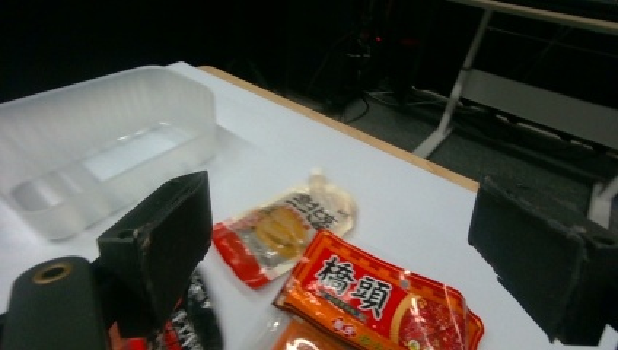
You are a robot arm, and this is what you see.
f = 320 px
checking depth order, the spot at column 96, row 22 or the small orange-red packet at pixel column 365, row 292 nearer the camera? Answer in a sentence.
Answer:
It's the small orange-red packet at pixel column 365, row 292.
Which one is closer up, the spot at column 529, row 296 or the spot at column 290, row 56? Tell me briefly.
Answer:
the spot at column 529, row 296
Guess how far the spot at column 337, row 143 is from the lens. [cm] Tell me briefly.
Answer:
Approximately 49.5 centimeters.
